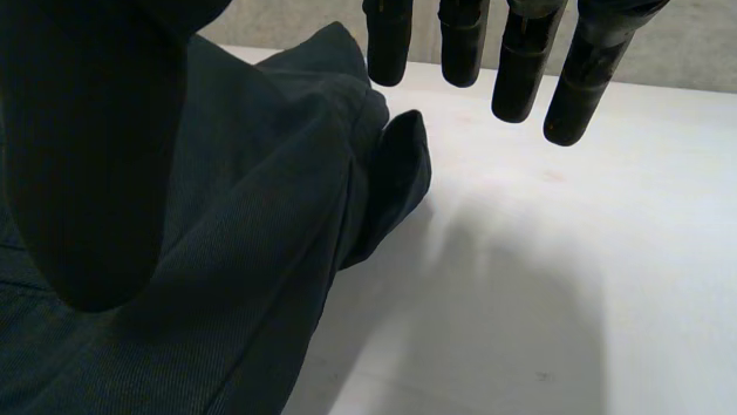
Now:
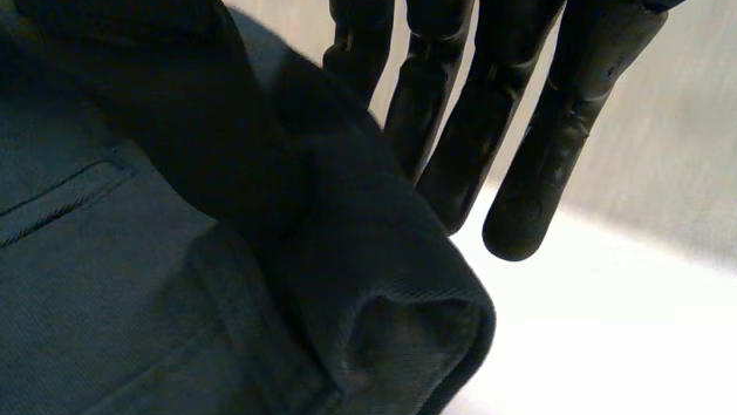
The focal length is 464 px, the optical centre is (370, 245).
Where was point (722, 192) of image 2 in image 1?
out of view
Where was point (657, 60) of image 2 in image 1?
out of view
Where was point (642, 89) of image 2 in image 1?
out of view
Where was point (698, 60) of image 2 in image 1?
out of view
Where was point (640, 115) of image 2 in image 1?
out of view
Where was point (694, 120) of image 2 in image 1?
out of view
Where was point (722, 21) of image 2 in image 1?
out of view
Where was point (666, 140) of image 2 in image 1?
out of view
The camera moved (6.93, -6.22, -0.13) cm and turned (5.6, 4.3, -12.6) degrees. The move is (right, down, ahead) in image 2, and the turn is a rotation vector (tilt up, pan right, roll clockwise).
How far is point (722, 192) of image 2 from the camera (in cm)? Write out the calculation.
In image 1: out of view, so can't triangulate
Estimated depth ~ 49.2 cm
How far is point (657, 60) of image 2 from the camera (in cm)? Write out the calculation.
In image 1: out of view, so can't triangulate
Estimated depth ~ 47.9 cm
